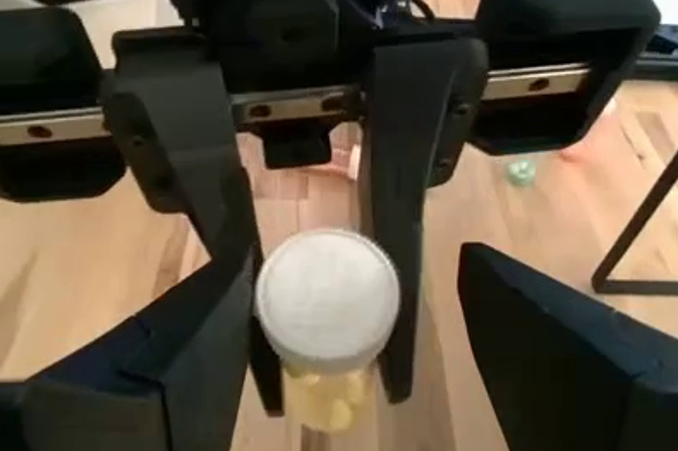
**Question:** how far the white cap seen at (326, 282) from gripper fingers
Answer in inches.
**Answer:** ~0.5 in.

